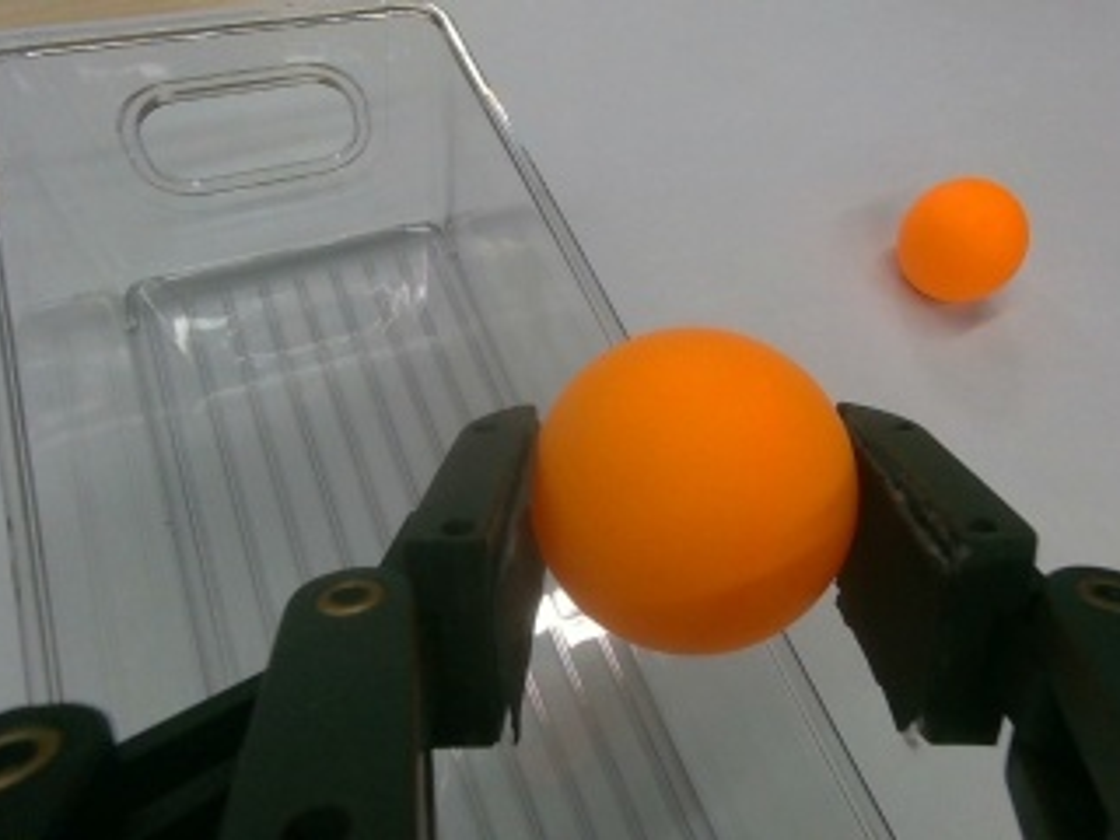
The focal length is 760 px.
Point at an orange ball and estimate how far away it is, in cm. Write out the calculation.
Location: (964, 225)
Edge pixels: (921, 198), (1005, 282)
Apparent span = √((1005 - 921)² + (282 - 198)²) = 119 px
Real span ≈ 3.8 cm
Depth = focal length · real span / apparent span = 760 · 3.8 / 119 = 24.3 cm
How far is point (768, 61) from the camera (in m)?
0.309
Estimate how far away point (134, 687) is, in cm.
16.7
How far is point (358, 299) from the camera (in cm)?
22.3
